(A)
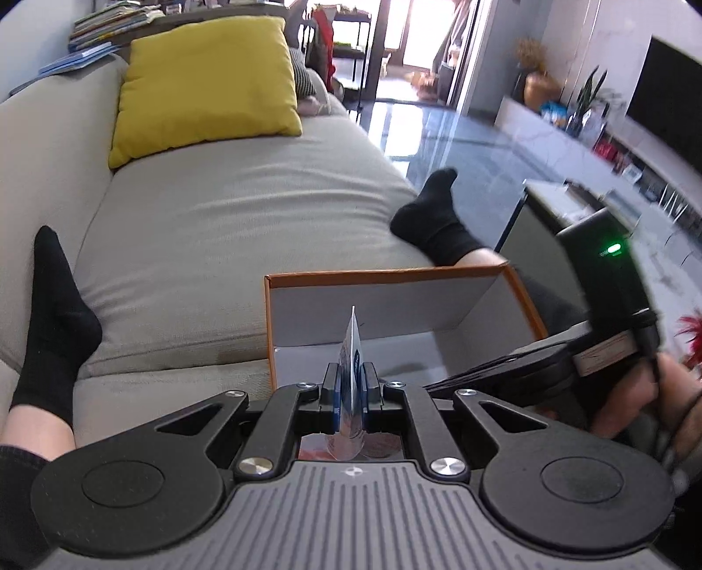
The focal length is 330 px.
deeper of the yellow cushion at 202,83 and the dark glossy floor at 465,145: dark glossy floor
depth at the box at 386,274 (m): 0.245
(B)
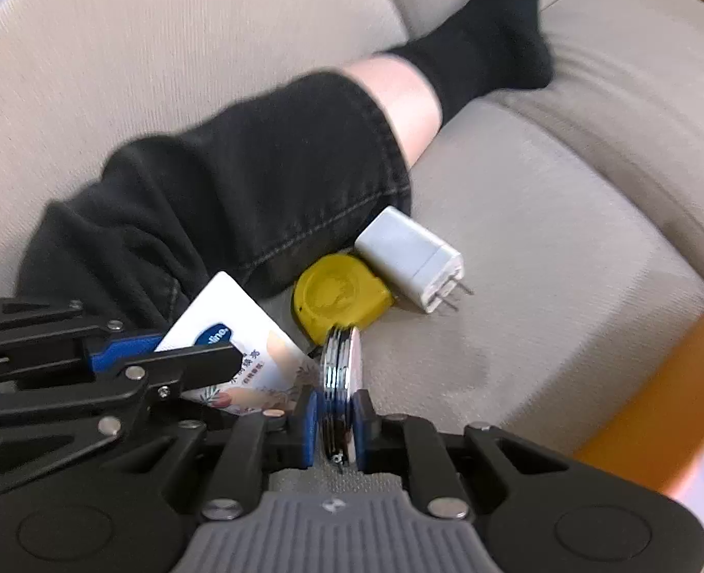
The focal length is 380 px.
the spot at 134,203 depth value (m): 0.195
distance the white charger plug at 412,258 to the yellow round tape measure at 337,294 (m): 0.055
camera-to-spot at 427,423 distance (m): 0.094
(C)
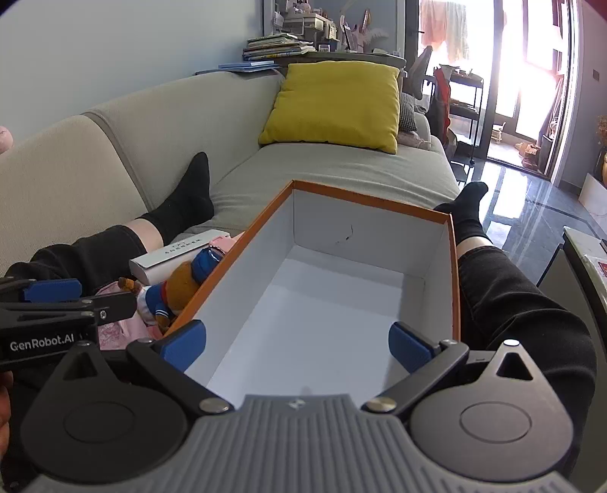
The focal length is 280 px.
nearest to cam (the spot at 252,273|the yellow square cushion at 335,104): spot at 252,273
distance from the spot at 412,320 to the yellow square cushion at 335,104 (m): 0.746
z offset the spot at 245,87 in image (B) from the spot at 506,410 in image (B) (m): 0.062
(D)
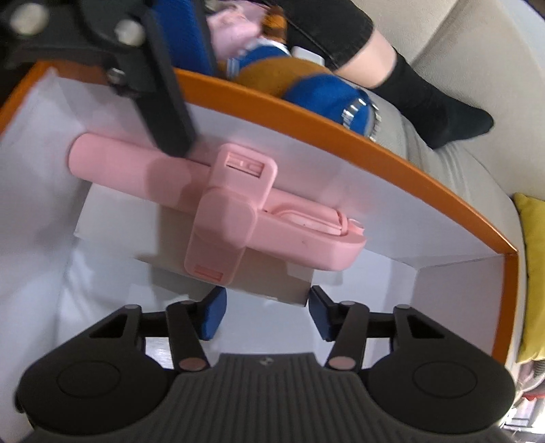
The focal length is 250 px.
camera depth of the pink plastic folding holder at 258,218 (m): 0.112
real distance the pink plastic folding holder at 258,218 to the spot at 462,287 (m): 0.160
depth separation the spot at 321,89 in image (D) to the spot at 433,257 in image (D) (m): 0.068
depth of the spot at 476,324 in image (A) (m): 0.326
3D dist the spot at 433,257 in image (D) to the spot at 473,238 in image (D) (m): 0.048
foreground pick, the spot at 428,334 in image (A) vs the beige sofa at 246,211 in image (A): spot at 428,334 in image (A)
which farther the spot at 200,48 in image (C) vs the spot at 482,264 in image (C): spot at 200,48 in image (C)
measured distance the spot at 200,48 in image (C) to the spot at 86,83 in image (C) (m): 0.508
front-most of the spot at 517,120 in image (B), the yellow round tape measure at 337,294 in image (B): yellow round tape measure at 337,294 in image (B)
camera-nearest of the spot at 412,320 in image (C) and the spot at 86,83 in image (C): spot at 412,320 in image (C)
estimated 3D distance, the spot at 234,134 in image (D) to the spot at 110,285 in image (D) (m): 0.127
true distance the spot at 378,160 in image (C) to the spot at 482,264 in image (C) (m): 0.464
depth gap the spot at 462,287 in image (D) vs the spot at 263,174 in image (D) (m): 0.035
